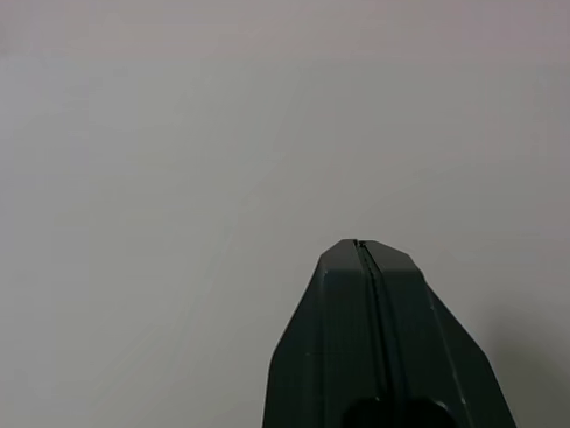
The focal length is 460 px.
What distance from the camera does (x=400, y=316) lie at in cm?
6.7

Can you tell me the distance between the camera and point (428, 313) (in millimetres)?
68

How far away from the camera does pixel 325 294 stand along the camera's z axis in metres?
0.071

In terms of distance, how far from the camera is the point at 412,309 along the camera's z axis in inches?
2.67

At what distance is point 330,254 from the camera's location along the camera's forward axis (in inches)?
3.28

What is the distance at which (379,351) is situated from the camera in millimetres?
63

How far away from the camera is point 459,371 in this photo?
2.41 inches

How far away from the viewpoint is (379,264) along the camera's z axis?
7.7cm

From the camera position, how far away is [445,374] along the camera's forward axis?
6.0 centimetres
